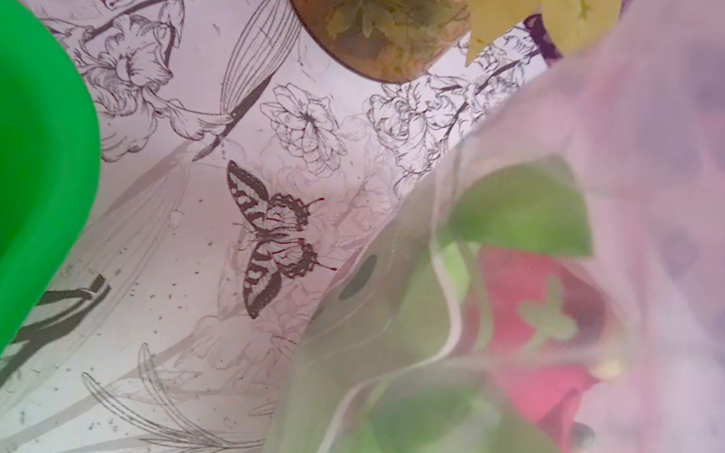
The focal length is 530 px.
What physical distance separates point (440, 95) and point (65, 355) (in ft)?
1.090

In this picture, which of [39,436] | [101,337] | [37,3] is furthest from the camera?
[37,3]

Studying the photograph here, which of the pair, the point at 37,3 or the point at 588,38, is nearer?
the point at 588,38

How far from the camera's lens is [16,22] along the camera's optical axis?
189 mm

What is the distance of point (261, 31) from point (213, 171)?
0.113m

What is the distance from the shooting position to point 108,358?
25.1 centimetres

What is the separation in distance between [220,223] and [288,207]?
0.154 ft

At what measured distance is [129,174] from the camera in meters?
0.291

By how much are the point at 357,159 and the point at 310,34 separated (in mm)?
95

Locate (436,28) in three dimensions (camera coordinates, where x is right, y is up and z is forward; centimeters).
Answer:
(4.7, 12.1, 37.3)

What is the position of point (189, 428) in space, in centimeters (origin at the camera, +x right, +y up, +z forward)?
(-8.9, -9.7, 25.8)

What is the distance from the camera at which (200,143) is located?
1.052 ft

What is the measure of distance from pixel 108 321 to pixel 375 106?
0.789 feet

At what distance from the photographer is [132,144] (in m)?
0.298

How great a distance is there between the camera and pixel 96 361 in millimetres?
248

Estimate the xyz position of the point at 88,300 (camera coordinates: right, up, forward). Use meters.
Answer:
(-0.138, -0.035, 0.256)

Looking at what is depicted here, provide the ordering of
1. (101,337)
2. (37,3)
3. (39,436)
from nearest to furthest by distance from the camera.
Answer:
(39,436) < (101,337) < (37,3)

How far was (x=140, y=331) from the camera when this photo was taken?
0.863 feet

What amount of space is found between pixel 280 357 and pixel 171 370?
62mm

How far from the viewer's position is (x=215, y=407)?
0.269 m

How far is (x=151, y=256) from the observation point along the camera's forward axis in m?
0.280

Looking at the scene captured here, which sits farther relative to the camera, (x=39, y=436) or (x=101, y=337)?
(x=101, y=337)
